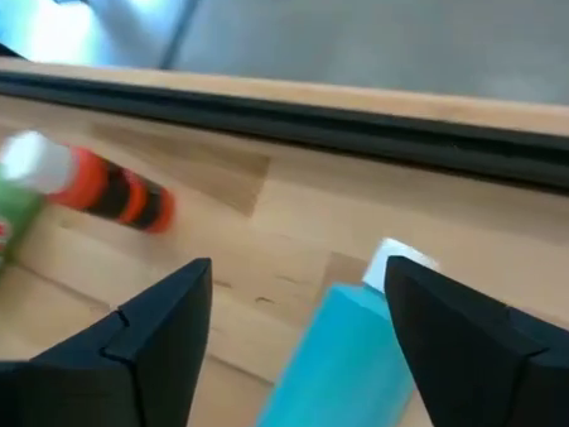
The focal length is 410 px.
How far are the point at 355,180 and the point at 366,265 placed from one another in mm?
47

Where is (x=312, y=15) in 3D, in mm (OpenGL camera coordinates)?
(86, 613, -1268)

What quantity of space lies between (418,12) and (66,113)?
1011 mm

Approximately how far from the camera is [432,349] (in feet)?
0.283

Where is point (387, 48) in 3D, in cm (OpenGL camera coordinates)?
(28.0, 44.7, -111.7)

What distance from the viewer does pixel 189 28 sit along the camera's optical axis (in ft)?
4.912

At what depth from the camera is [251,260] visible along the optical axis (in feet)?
0.777

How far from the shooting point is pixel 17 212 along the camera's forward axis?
30.6 cm

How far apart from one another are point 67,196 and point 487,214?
20.6 cm

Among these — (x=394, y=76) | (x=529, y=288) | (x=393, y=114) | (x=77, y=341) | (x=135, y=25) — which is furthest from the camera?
(x=135, y=25)

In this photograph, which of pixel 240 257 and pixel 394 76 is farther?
pixel 394 76

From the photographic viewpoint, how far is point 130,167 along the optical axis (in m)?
0.297

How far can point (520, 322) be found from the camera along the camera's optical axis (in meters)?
0.073

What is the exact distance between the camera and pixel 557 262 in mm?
177

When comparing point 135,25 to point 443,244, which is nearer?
point 443,244

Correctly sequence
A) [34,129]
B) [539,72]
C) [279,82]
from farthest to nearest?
[539,72] > [34,129] > [279,82]

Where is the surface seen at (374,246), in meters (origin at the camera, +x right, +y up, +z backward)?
(0.045, -0.017, -0.210)

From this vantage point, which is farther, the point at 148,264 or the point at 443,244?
the point at 148,264

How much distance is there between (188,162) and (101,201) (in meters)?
0.072

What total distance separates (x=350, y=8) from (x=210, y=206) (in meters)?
1.153

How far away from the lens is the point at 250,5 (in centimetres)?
139.9

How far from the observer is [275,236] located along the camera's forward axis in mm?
235

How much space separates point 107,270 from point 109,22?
5.923 ft
